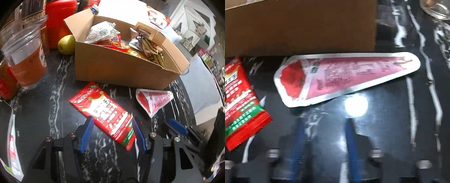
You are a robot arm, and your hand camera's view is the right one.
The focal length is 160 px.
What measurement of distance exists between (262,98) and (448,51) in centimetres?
24.7

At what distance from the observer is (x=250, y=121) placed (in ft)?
0.473

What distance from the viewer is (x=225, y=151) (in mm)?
132

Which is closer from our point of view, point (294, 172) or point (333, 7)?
point (294, 172)

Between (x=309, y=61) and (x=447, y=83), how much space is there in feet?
0.533

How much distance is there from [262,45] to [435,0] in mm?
278

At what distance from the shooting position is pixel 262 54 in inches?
8.05

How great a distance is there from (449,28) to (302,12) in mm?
236

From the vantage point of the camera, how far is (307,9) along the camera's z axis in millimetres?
135

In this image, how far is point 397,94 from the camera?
6.06 inches

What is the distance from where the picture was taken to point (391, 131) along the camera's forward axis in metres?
0.134

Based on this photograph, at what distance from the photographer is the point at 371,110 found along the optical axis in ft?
0.486

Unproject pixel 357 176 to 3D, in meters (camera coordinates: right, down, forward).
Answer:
(0.010, 0.041, 0.069)

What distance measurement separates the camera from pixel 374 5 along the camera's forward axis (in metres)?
0.130

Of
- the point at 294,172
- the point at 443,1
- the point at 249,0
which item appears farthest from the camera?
the point at 249,0

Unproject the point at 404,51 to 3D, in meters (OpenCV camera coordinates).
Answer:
(0.084, -0.048, 0.185)

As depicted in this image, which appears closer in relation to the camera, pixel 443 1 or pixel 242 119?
pixel 242 119

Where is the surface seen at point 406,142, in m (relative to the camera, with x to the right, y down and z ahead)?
(0.060, 0.044, 0.127)

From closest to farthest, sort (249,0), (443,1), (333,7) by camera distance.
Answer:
(333,7) < (443,1) < (249,0)

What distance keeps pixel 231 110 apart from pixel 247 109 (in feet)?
0.074

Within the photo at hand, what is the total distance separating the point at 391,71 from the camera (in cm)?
16.3

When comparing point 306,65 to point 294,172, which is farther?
point 306,65
